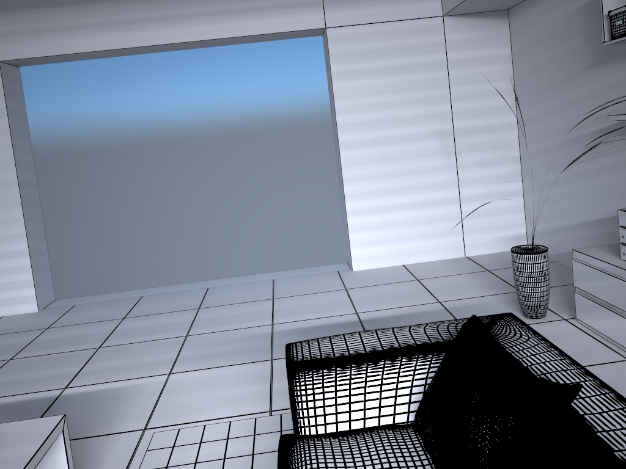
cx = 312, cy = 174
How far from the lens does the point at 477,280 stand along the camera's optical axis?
4.28m

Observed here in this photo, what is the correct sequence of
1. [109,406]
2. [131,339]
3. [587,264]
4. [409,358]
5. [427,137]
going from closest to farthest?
[409,358] < [109,406] < [587,264] < [131,339] < [427,137]

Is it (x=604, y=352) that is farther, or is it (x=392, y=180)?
(x=392, y=180)

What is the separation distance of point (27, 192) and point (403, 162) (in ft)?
11.2

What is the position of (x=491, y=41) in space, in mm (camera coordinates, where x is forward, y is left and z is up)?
(4904, -1622, 1210)

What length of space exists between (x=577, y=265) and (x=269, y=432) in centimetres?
198

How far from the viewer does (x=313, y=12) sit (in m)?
4.78

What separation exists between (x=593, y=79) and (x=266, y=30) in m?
2.65

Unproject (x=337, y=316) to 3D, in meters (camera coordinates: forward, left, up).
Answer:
(3.82, -0.18, -1.01)

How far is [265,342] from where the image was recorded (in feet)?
11.4

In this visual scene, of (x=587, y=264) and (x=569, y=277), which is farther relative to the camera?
(x=569, y=277)

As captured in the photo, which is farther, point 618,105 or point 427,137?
point 427,137

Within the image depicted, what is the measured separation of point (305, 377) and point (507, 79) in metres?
3.93

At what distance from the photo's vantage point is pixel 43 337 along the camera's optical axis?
13.4ft

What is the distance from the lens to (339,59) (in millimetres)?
4823

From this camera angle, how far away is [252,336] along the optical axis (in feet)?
11.9

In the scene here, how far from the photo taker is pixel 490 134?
497 centimetres

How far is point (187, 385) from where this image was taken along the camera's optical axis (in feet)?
9.83

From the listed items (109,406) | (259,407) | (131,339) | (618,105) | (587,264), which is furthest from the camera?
(131,339)

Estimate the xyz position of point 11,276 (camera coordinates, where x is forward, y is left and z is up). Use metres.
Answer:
(4.77, 2.66, -0.90)

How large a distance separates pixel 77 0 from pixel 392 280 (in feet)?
11.8

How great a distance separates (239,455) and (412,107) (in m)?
3.41

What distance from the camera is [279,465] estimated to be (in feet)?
5.53
